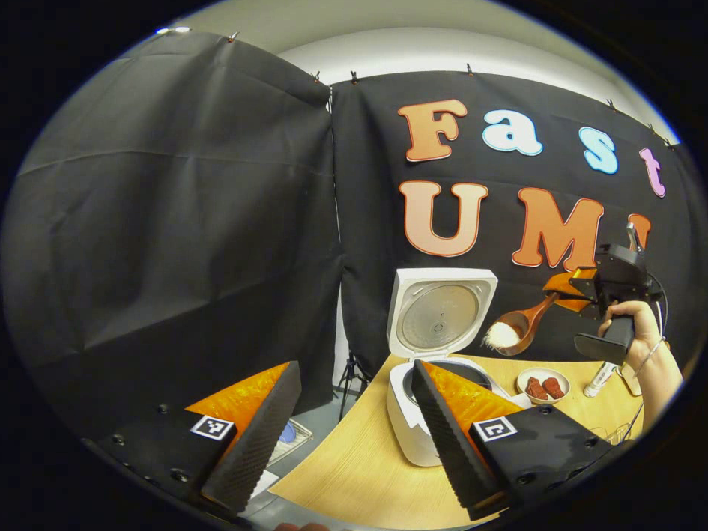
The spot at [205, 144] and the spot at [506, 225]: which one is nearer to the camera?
the spot at [205, 144]
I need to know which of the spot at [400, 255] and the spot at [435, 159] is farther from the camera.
the spot at [400, 255]
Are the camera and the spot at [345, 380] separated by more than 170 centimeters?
nope
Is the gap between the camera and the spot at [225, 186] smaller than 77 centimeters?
yep
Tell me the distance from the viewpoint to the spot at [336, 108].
87.7 centimeters
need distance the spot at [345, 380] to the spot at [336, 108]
164.7 centimeters
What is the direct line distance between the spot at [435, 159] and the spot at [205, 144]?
74.7 centimeters
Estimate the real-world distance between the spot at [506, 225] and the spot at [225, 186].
87.1 centimeters
